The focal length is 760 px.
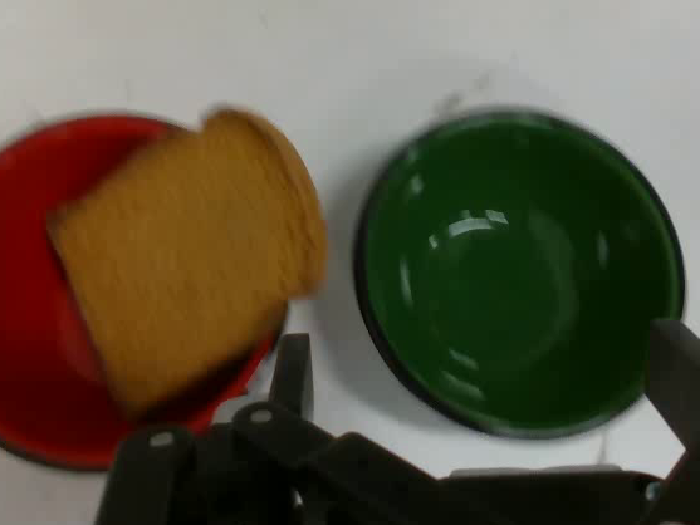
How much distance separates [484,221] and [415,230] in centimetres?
4.3

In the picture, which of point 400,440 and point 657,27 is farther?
point 657,27

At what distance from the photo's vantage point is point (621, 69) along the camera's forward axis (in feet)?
1.526

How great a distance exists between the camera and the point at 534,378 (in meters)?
0.388

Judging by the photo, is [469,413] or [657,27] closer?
[469,413]

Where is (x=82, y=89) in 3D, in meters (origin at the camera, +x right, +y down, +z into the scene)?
(-0.151, -0.098, 0.431)

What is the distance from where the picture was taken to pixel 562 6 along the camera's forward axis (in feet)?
1.562

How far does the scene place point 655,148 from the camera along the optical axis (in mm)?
452

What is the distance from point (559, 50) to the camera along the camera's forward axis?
0.465 metres

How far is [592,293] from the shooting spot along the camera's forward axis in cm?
40.0

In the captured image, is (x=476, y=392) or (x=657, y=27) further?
(x=657, y=27)

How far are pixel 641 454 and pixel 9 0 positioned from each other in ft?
1.436

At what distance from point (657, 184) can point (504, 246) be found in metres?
0.108

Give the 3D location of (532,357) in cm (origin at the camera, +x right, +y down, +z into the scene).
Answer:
(9.5, 4.9, 39.6)

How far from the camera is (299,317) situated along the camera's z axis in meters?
0.407

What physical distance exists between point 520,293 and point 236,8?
0.776 ft

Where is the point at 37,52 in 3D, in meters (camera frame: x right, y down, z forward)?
(-0.178, -0.120, 0.436)

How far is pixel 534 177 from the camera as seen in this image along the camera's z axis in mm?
401

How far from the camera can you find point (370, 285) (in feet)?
1.168

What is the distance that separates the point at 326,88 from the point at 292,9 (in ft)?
0.192

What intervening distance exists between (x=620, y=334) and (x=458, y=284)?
84 millimetres
